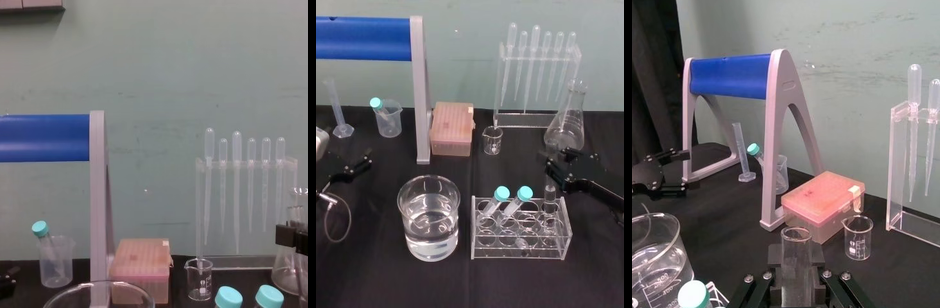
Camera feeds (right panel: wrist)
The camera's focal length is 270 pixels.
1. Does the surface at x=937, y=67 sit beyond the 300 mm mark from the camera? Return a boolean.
True
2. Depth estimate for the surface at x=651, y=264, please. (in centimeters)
25.5
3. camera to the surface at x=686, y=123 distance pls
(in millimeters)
602
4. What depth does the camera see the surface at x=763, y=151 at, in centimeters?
119.1
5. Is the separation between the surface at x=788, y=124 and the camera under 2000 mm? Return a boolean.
True
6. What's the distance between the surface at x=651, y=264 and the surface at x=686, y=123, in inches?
15.7
